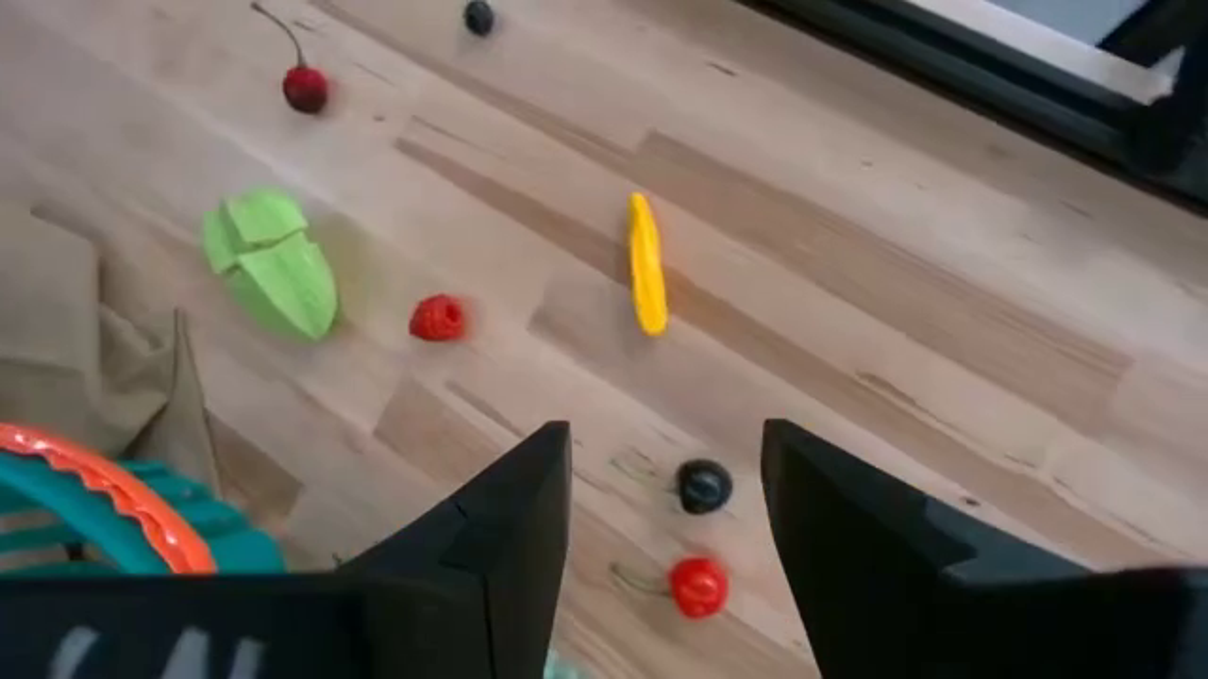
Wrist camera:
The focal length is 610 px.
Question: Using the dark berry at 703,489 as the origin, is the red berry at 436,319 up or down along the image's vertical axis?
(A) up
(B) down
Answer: A

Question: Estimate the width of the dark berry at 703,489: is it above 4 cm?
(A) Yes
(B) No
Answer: B

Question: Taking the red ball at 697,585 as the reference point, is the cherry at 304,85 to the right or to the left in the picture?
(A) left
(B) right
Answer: A

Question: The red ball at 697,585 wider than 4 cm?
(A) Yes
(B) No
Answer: B

